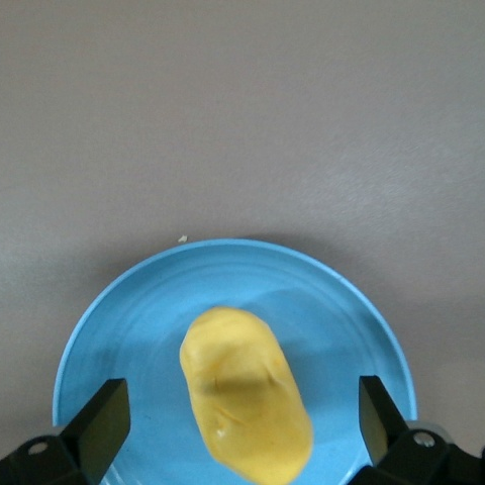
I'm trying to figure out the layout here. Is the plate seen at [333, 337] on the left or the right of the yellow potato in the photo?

Right.

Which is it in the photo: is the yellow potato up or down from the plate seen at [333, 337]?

Down.

